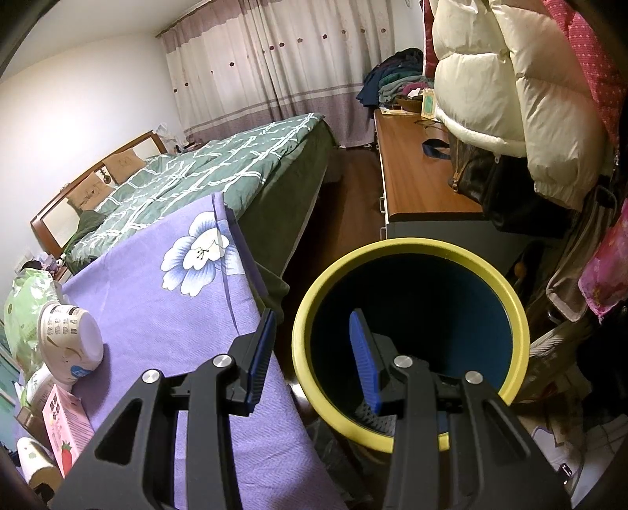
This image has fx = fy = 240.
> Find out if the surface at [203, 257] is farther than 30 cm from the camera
no
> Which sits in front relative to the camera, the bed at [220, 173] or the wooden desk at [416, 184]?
the wooden desk
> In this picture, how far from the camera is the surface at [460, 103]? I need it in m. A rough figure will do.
0.23 m
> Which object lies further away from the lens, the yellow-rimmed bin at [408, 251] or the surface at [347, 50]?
the surface at [347, 50]
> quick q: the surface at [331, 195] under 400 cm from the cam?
yes
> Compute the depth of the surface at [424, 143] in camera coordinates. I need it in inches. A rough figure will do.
30 in
